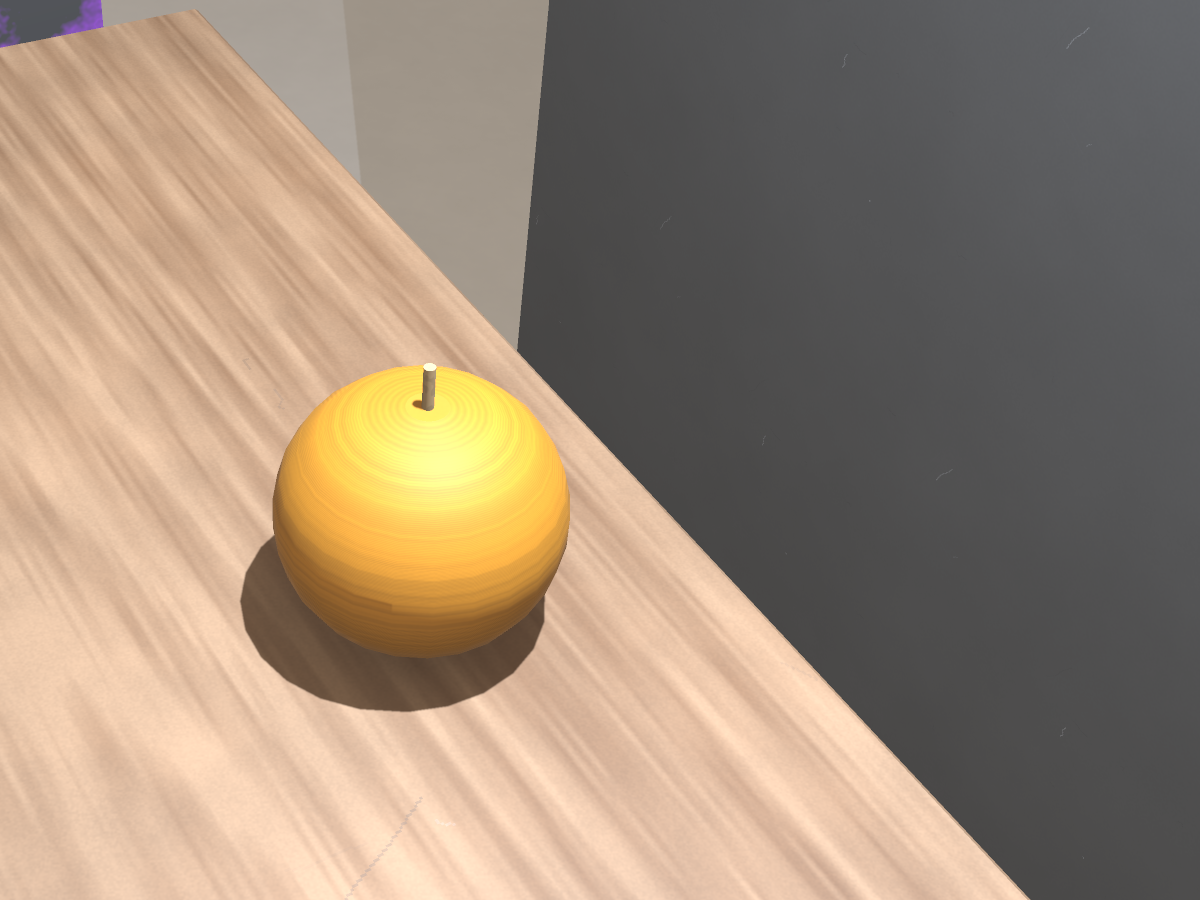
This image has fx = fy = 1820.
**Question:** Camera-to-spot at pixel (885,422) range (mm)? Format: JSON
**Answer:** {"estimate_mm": 588}

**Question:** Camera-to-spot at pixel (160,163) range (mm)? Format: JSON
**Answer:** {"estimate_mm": 516}

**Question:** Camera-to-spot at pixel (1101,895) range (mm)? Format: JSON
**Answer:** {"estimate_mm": 569}

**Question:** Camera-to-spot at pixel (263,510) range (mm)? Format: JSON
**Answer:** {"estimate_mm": 415}

